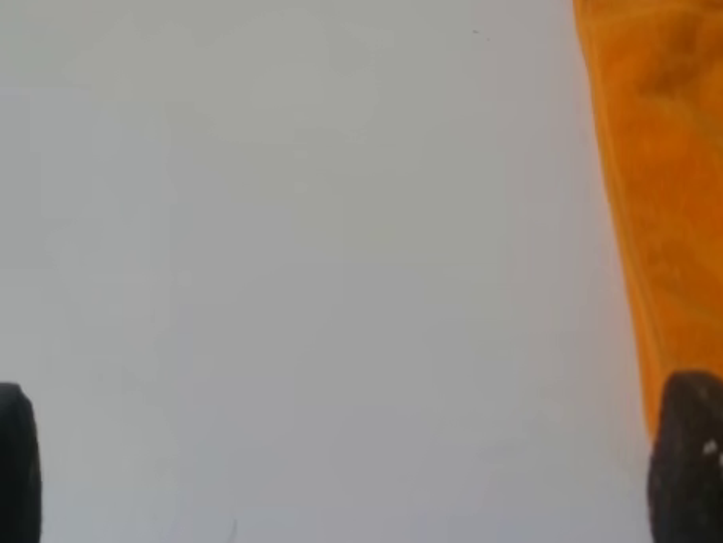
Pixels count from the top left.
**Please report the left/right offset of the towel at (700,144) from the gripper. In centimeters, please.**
18.4 cm right

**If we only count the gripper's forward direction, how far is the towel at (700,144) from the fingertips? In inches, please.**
around 12.6 in

